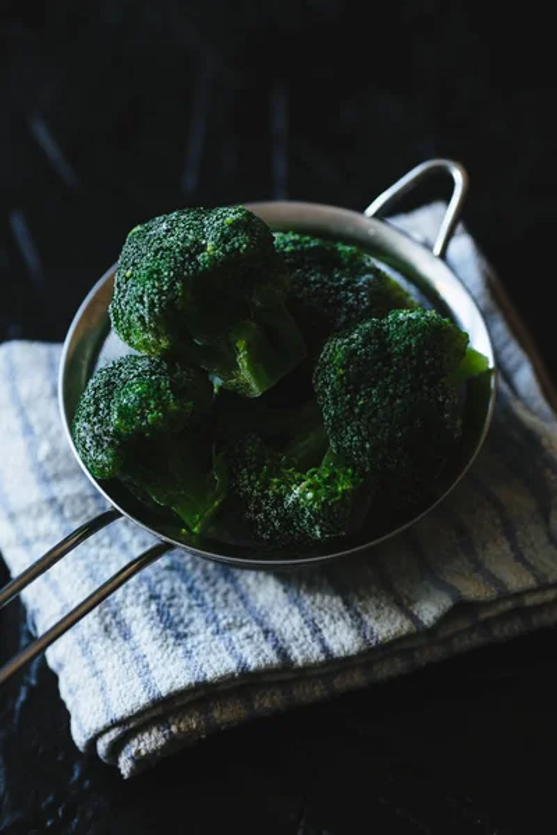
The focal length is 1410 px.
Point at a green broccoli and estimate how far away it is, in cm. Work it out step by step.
Location: (208, 297)
Endpoints: (130, 233), (294, 366)
Apparent size = sqrt((294 - 130)^2 + (366 - 233)^2) = 211 px
Actual size ≈ 8.5 cm
Depth = focal length * actual size / apparent size = 1410 * 8.5 / 211 = 56.8 cm
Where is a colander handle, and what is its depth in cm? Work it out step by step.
Location: (418, 178)
Endpoints: (369, 203), (464, 196)
Apparent size = sqrt((464 - 369)^2 + (203 - 196)^2) = 95 px
Actual size ≈ 4.5 cm
Depth = focal length * actual size / apparent size = 1410 * 4.5 / 95 = 66.8 cm
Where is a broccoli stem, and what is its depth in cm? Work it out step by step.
Location: (181, 480)
Endpoints: (139, 451), (217, 507)
Apparent size = sqrt((217 - 139)^2 + (507 - 451)^2) = 96 px
Actual size ≈ 3.9 cm
Depth = focal length * actual size / apparent size = 1410 * 3.9 / 96 = 57.3 cm
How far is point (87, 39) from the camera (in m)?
0.890
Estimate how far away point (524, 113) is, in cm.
85.8
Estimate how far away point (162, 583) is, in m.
0.627
